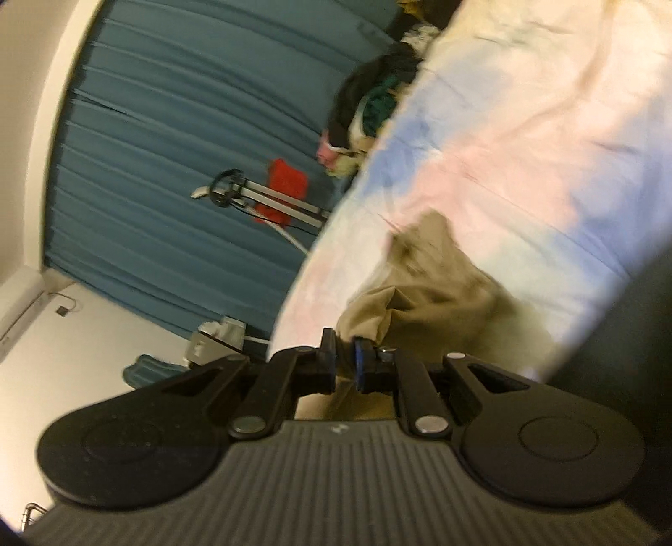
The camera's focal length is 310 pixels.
- Estimate how far from the lens the tripod at [261, 198] is. Use metres. Answer in JSON.
- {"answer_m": 1.28}
- Any idea how far the tripod at [261, 198] is from the red cloth at [286, 185]? Use metres. Answer in JSON.
- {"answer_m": 0.20}
- Distance between the spot at [169, 24] and the duvet at [525, 139] please
Use metres. Answer in JSON.
- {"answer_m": 1.93}
- depth from camera for the spot at [386, 218]
Use metres. Answer in JSON.
- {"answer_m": 0.56}
- The red cloth at [286, 185] farther than the duvet at [525, 139] by? Use metres. Answer in JSON.
- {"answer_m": 1.13}
- How much distance separates the camera from the spot at [109, 209]? Use metres. Answer in JSON.
- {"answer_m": 1.70}
